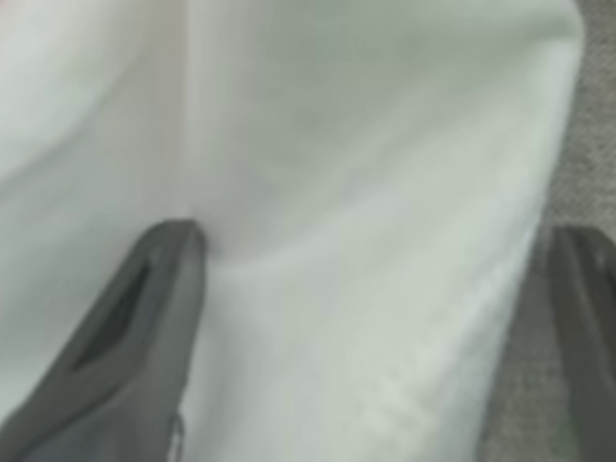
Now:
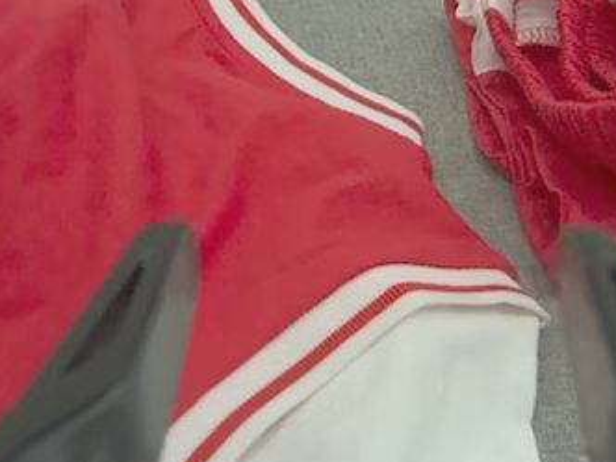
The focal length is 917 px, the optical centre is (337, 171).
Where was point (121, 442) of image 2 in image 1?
on the gripper
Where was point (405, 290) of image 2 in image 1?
moved
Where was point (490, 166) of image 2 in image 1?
out of view
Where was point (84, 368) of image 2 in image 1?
on the gripper
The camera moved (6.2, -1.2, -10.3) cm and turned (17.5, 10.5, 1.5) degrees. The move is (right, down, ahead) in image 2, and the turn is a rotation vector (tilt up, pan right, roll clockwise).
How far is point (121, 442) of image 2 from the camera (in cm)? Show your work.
Same point in image 1: it moves with the camera, so can't triangulate
Depth ≈ 8.2 cm
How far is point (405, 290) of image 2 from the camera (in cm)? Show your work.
Same point in image 1: it moved, so can't triangulate
Depth ≈ 20.2 cm
